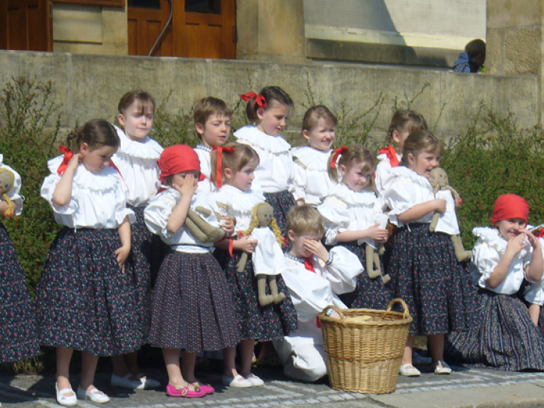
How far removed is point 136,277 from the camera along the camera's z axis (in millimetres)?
5177

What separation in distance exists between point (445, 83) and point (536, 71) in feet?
4.83

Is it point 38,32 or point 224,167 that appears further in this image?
point 38,32

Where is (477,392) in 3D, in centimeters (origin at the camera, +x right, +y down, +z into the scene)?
(122, 112, 526)

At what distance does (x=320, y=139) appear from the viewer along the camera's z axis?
5.96 metres

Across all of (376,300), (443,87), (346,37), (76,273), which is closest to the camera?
(76,273)

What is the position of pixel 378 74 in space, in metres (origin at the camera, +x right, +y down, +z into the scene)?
(1.08, -1.32, 9.04)

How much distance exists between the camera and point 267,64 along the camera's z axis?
832 centimetres

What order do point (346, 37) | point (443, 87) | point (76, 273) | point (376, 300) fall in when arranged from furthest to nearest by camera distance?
point (346, 37)
point (443, 87)
point (376, 300)
point (76, 273)

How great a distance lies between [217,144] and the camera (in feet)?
18.4

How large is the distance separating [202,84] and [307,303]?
3181mm

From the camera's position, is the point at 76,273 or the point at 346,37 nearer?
the point at 76,273

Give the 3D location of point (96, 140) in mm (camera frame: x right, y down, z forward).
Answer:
(-951, -341, 4842)

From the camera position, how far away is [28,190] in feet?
20.1

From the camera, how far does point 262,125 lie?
19.3 ft

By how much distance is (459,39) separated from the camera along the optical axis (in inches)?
602

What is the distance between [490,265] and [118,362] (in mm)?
2583

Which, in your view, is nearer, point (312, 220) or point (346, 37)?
point (312, 220)

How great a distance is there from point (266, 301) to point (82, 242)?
3.63 ft

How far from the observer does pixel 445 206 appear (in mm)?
5736

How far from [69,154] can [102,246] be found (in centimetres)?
54

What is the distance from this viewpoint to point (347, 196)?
5.65 meters

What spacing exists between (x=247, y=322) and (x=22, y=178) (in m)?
2.05
